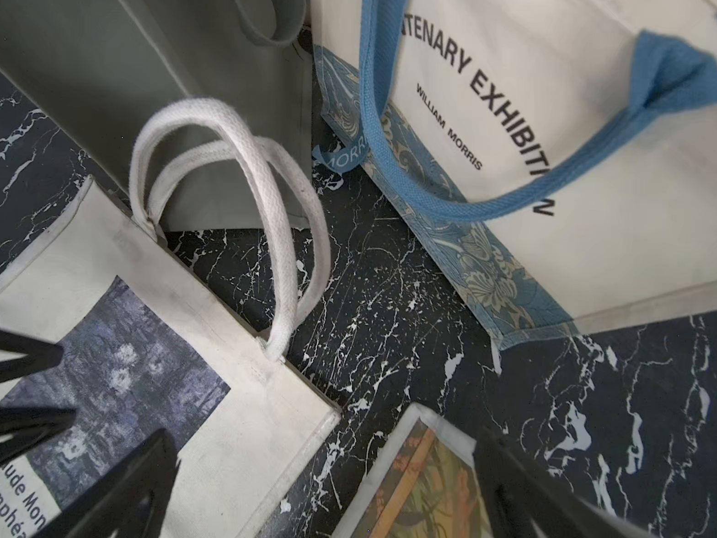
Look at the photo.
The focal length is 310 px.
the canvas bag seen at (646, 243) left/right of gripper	right
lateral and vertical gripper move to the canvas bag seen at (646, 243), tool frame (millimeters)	168 to the right; 26 up
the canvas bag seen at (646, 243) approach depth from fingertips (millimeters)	89
